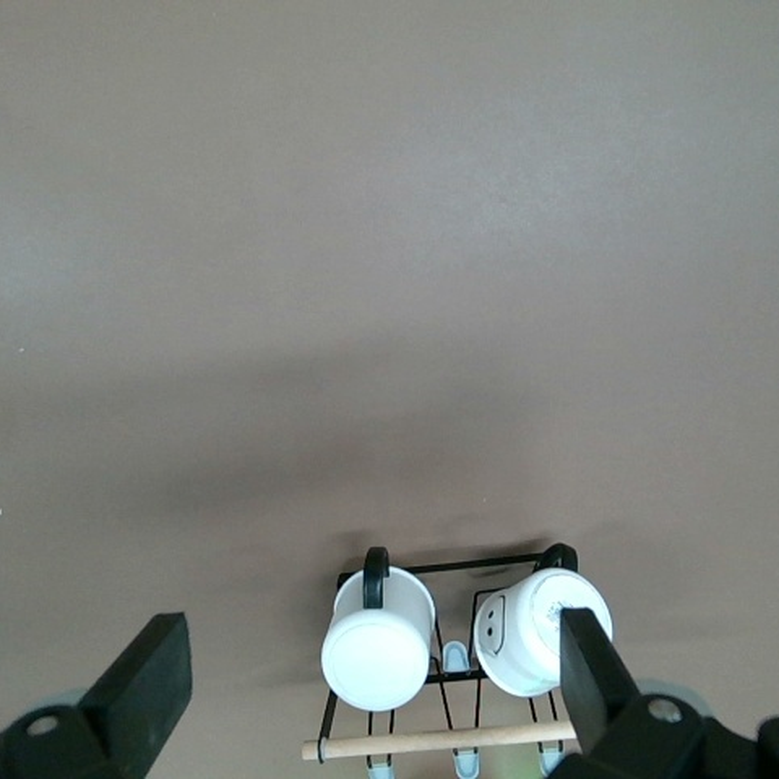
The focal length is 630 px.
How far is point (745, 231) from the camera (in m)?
0.562
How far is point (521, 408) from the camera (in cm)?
60.1
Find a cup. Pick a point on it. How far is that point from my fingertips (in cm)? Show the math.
Where the fingertips would meet: at (376, 620), depth ≈ 16.4 cm
Cup: at (378, 633), depth ≈ 48.4 cm
Ahead = object depth − fingertip depth = 48.4 − 16.4 = 32.0 cm
Right of the fingertips ≈ -1.9 cm
Down from the fingertips ≈ 12.7 cm
Distance = √(ahead² + right² + down²) = √(32.0² + (-1.9)² + 12.7²) = 34.5 cm
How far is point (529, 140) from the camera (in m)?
0.550
